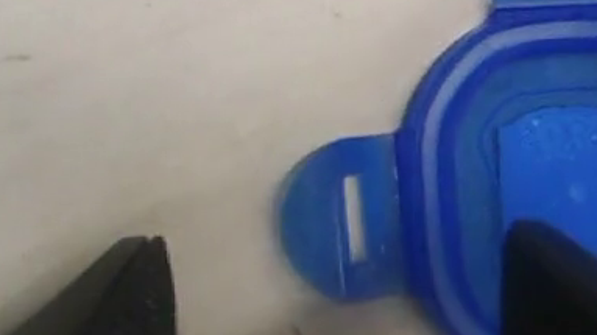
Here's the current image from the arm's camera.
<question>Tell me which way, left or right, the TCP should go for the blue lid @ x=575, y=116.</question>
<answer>From what I can see, right.</answer>
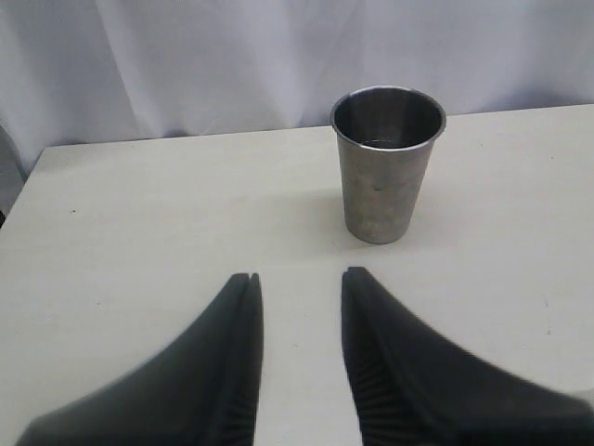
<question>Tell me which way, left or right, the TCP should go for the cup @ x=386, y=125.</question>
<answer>From what I can see, right.</answer>
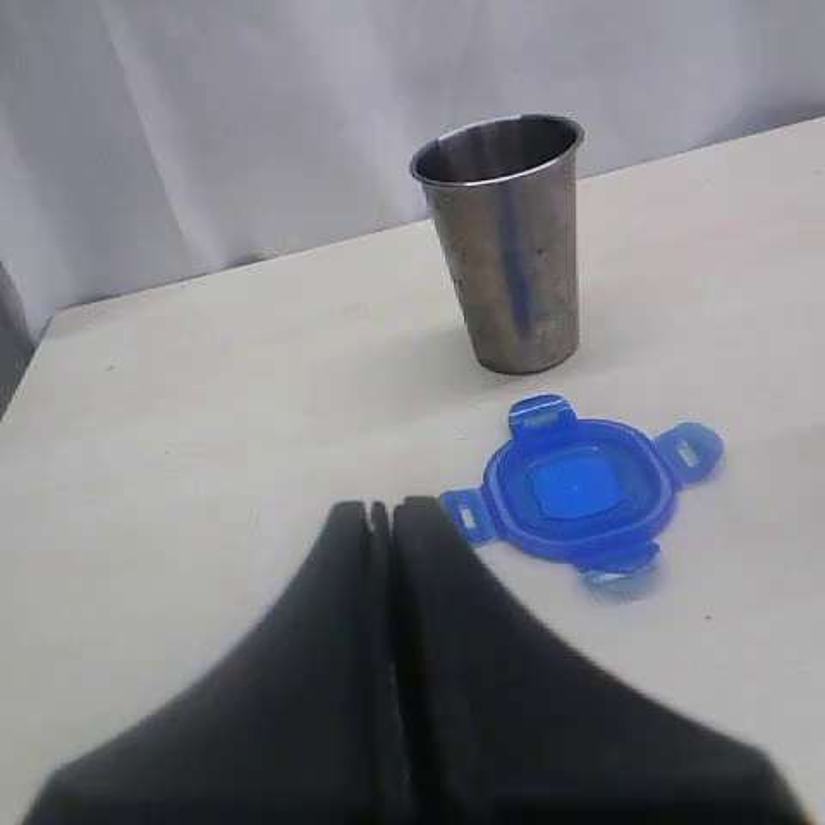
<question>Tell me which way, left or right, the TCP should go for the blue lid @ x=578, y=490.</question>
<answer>From what I can see, right.</answer>
